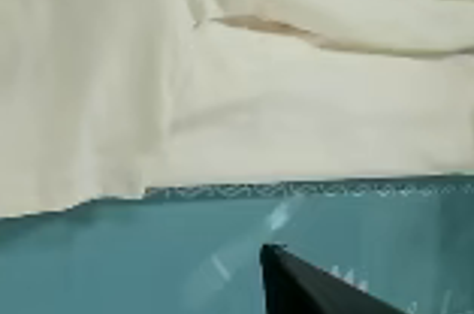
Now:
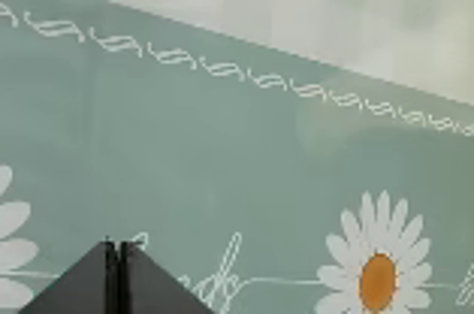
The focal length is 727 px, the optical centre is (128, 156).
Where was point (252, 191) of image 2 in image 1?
[222, 302]
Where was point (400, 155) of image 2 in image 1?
[350, 233]
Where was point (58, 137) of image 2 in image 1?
[45, 299]
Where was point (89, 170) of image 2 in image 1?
out of view
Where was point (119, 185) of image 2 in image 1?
out of view
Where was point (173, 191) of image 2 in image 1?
out of view
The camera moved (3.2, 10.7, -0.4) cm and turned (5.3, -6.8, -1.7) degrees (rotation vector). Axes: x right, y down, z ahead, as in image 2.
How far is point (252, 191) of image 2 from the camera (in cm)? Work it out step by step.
Match in image 1: (222, 302)
Lens distortion: small
Corrected for the turn = (222, 302) rotated by (-5.3, 6.8, 1.7) degrees = (309, 382)
Shift in y = 382 - 191 = 191 px
Pixels from centre = 382 - 156 = 226 px
Depth = (focal length × move down - pixels from centre × move ahead) / shift = (727 × 10.7 - 226 × (-0.4)) / 191 = (7778.9 - (-90.4)) / 191 = 7869.3 / 191 = 41.2 cm
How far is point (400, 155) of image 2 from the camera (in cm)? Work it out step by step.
Match in image 1: (350, 233)
Lens distortion: small
Corrected for the turn = (350, 233) rotated by (-5.3, 6.8, 1.7) degrees = (449, 315)
Shift in y = 315 - 155 = 160 px
Pixels from centre = 315 - 156 = 159 px
Depth = (focal length × move down - pixels from centre × move ahead) / shift = (727 × 10.7 - 159 × (-0.4)) / 160 = (7778.9 - (-63.6)) / 160 = 7842.5 / 160 = 49.0 cm
